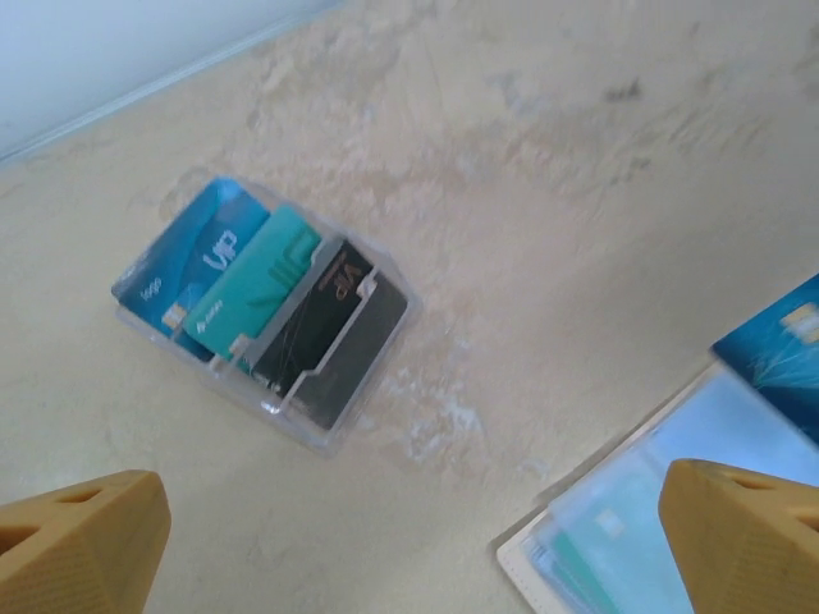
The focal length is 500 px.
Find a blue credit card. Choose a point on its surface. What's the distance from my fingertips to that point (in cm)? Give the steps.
Where the fingertips would meet: pixel (408, 485), depth ≈ 9.4 cm
Blue credit card: pixel (188, 256), depth ≈ 26.1 cm
Ahead = object depth - fingertip depth = 26.1 - 9.4 = 16.7 cm
Right of the fingertips ≈ -11.4 cm
Down from the fingertips ≈ -5.9 cm
Distance = √(ahead² + right² + down²) = √(16.7² + (-11.4)² + (-5.9)²) = 21.1 cm
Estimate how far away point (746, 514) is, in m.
0.07
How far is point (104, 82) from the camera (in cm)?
51.1
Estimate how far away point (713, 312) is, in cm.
27.9
